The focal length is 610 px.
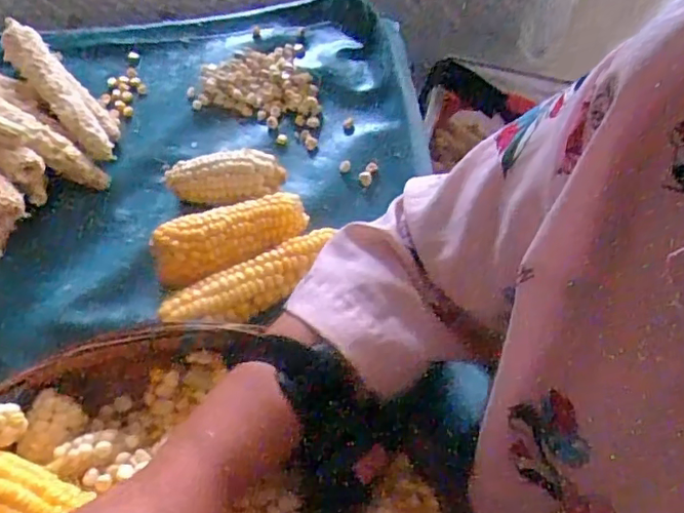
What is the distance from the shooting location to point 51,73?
1.846 ft

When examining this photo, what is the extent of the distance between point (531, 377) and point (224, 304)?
9.01 inches

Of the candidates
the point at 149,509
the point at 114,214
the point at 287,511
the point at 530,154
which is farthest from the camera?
the point at 114,214

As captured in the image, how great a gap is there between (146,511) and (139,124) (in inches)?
16.07

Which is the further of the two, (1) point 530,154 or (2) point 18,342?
(2) point 18,342

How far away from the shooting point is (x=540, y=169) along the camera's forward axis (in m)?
0.290

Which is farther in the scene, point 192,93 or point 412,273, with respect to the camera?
point 192,93

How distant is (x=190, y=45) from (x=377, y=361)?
448 mm

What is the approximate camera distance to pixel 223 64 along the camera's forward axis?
0.610m

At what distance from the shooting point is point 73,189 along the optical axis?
0.530 metres

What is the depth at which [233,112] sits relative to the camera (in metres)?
0.590

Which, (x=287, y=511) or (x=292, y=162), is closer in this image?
(x=287, y=511)

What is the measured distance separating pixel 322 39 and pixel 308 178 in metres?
0.173

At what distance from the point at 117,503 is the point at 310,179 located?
1.108ft

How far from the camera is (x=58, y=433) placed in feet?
1.293

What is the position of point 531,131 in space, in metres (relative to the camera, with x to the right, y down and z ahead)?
(0.096, -0.063, 0.309)

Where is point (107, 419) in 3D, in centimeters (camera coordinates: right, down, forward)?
(-16.4, 11.3, 42.4)

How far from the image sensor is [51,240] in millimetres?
508

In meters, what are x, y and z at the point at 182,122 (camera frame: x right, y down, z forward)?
(-0.152, -0.127, 0.581)

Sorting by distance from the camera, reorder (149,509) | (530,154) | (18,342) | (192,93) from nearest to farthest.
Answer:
(149,509) < (530,154) < (18,342) < (192,93)

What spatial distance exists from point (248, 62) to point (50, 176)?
0.726ft

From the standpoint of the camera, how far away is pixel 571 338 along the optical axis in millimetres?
297

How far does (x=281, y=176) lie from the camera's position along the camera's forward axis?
1.707 feet
